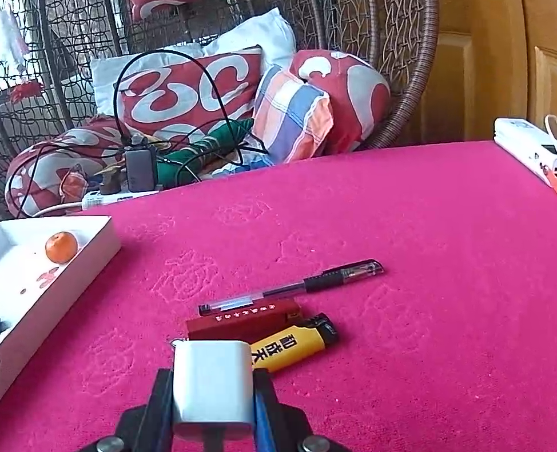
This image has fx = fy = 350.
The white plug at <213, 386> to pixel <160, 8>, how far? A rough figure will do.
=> Just about 105 centimeters.
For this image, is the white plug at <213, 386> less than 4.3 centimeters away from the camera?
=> No
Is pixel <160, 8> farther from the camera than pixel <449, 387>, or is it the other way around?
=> Looks like pixel <160, 8>.
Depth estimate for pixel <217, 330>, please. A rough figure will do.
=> The depth is 22 centimeters.
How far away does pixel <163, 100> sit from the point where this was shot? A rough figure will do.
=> About 80 centimeters from the camera.
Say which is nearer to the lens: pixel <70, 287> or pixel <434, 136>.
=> Pixel <70, 287>.
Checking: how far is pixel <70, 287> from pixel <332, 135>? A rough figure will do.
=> approx 36 centimeters
